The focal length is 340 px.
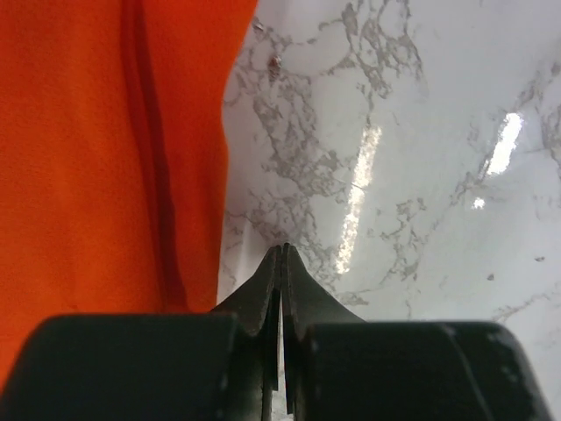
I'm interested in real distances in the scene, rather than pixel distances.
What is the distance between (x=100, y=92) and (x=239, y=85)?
1.79 inches

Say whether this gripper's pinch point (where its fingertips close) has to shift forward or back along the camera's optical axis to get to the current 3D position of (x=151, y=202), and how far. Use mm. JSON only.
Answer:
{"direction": "back", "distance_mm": 20}

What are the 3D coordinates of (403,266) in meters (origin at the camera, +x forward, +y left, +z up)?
(0.157, -0.054, -0.025)

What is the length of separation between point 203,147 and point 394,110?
0.234 feet

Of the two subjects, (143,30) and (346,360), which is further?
(143,30)

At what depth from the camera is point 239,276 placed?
15.9 centimetres

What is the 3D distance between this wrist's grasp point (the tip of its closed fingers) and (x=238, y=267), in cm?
2.2

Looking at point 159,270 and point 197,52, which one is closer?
point 197,52

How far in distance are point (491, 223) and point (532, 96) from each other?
53 mm

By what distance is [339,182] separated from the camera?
0.14 m

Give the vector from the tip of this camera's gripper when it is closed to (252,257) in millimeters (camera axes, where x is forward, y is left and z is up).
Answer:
(5, 13, -2)

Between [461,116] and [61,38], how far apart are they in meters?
0.14

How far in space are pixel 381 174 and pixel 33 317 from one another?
164 millimetres

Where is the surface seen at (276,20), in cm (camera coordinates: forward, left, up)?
(11.3, 0.3, 6.3)

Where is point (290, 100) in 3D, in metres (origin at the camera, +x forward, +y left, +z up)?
(0.124, -0.002, 0.040)

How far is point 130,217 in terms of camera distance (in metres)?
0.12

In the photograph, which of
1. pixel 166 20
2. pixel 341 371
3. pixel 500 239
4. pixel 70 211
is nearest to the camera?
pixel 341 371

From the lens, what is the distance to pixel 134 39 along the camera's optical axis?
109 millimetres

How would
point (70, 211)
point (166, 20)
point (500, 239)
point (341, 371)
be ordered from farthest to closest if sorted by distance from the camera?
1. point (500, 239)
2. point (70, 211)
3. point (166, 20)
4. point (341, 371)

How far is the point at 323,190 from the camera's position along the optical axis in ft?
0.46

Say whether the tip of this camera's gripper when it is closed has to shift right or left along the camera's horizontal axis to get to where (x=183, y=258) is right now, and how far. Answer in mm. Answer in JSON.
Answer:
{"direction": "left", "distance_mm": 40}

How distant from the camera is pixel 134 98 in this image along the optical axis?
116 mm

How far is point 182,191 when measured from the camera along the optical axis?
0.426ft

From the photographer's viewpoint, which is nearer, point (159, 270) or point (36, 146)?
point (36, 146)

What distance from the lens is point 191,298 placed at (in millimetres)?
147

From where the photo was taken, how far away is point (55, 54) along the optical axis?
0.350 ft
